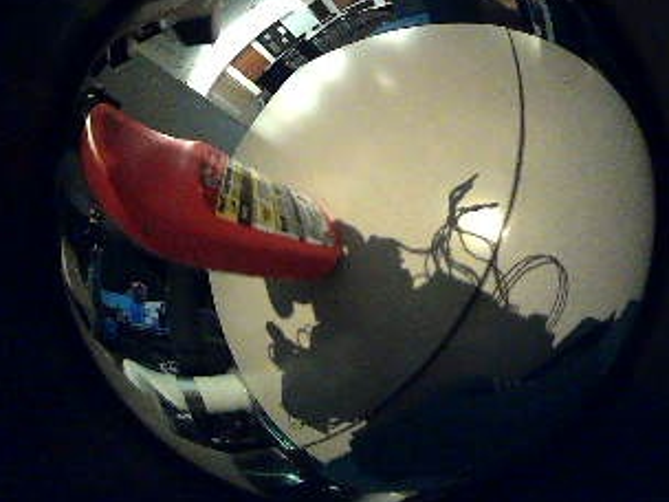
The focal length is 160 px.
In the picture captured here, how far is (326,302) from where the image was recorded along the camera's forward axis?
160mm

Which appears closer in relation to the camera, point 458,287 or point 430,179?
point 458,287

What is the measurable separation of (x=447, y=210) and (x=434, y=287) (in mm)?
57

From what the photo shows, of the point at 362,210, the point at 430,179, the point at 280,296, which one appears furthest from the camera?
the point at 280,296

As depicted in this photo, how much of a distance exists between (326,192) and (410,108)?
0.476 ft

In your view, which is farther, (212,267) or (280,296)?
(280,296)

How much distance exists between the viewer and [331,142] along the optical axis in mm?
201

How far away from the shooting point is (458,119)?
0.314 feet

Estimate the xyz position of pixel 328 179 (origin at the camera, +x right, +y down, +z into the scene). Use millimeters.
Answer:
(-8, -86, 188)

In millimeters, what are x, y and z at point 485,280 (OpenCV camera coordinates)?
(97, 26, 83)

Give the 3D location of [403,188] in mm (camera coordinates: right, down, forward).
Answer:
(61, -53, 128)

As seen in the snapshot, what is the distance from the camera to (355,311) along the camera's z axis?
0.139 meters

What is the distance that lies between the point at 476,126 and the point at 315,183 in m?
0.195

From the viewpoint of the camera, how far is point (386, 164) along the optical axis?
5.62 inches

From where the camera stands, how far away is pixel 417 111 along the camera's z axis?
0.125m

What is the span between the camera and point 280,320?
0.657ft

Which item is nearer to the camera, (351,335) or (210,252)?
(210,252)

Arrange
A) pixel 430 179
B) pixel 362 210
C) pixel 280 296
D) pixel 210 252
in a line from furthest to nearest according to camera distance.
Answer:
1. pixel 280 296
2. pixel 362 210
3. pixel 430 179
4. pixel 210 252

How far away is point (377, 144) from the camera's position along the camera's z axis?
0.500 feet

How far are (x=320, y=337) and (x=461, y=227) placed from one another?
0.156 m

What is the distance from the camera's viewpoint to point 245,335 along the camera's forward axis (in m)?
0.258

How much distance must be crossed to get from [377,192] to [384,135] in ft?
0.244

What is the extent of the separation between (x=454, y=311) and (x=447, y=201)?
0.080 m
